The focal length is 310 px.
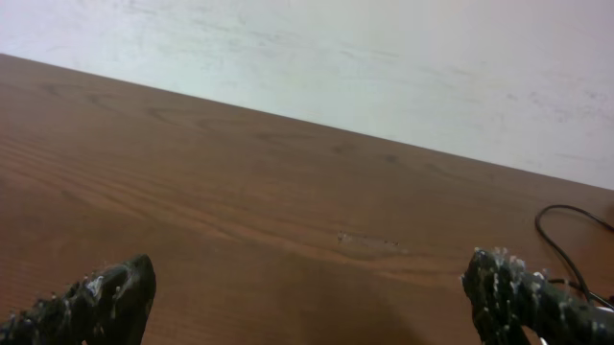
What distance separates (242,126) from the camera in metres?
0.545

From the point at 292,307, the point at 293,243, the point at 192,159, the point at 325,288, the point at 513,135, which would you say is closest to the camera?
the point at 292,307

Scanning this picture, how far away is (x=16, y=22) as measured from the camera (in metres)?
0.598

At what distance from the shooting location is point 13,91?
51.3 cm

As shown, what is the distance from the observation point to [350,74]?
56.2 centimetres

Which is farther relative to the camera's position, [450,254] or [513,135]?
[513,135]

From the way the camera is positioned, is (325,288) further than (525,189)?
No

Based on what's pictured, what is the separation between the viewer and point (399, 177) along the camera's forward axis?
19.42 inches

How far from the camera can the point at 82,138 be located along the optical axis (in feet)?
1.413

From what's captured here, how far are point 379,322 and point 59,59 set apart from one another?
750 mm

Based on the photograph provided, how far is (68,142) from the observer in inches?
16.49

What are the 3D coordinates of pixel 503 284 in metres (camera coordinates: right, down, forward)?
(0.050, 0.028, 0.077)

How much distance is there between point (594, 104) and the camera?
1.760 feet

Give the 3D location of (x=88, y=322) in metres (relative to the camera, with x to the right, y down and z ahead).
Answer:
(-0.046, 0.033, 0.066)

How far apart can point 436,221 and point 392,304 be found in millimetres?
162

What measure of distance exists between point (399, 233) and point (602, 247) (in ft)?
0.987

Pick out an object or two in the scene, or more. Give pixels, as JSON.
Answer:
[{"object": "black cable", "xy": [538, 221]}]

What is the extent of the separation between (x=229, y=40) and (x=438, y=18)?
35.7cm
